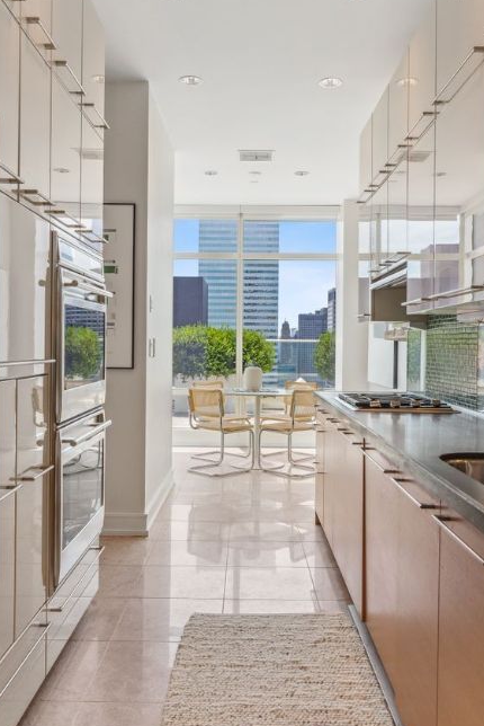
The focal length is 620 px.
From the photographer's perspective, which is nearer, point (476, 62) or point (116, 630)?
point (476, 62)

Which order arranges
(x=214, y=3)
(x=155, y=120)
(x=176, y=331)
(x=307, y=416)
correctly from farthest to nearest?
(x=176, y=331)
(x=307, y=416)
(x=155, y=120)
(x=214, y=3)

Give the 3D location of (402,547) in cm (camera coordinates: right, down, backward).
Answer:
(49, 56, -189)

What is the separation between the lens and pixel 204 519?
459cm

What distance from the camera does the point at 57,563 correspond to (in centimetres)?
224

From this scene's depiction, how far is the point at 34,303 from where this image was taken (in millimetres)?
2050

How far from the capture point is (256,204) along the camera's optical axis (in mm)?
8001

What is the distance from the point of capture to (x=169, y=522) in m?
4.48

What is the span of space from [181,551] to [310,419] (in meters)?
2.98

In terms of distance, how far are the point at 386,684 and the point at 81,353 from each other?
1.71 m

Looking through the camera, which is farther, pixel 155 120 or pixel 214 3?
pixel 155 120

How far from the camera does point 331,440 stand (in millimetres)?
3598

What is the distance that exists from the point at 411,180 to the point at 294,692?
2300 mm

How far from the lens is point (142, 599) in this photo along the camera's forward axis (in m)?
3.08

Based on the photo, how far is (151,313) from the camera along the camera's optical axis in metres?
4.47

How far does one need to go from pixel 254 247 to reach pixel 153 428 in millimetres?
4299

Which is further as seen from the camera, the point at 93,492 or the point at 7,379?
the point at 93,492

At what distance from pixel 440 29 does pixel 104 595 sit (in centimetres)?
299

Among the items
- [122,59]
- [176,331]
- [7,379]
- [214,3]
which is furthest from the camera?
[176,331]

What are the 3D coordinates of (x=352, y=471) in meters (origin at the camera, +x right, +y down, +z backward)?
(0.51, 0.50, -2.85)

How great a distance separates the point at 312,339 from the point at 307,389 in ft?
5.96

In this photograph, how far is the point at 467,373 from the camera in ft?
10.3

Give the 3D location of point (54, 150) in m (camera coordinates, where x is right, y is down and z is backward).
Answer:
(-0.69, -0.78, -2.28)
